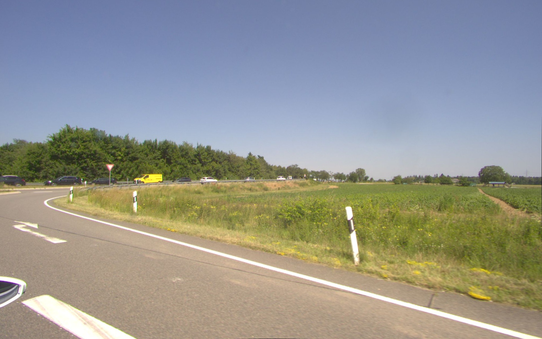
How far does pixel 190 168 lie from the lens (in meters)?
70.2

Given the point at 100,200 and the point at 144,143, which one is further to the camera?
the point at 144,143

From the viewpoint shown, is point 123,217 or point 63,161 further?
point 63,161

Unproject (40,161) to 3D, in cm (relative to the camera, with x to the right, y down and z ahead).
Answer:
(-3962, -212, 4762)

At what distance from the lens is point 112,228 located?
8.36 metres

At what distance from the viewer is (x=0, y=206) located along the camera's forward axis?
14.7 m

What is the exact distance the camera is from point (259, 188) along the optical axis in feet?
218

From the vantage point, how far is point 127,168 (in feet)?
183

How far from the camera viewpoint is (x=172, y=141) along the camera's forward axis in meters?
69.1

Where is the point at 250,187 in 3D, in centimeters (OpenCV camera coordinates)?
(-482, 278, 6485)

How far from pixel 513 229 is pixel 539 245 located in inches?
27.7

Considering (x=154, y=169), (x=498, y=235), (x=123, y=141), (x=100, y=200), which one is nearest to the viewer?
(x=498, y=235)

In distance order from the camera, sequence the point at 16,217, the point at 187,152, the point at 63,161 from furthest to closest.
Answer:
the point at 187,152 → the point at 63,161 → the point at 16,217

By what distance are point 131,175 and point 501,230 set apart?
2347 inches

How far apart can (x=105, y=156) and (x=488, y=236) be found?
59.7m

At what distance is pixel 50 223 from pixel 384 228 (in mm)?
10396

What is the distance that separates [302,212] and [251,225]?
191 cm

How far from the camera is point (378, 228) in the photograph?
801cm

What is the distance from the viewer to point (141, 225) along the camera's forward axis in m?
9.10

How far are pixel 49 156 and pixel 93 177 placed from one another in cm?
740

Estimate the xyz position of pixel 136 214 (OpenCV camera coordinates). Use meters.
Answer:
(-5.55, 1.57, 11.43)

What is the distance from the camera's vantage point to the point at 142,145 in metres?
63.6

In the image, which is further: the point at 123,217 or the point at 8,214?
the point at 8,214
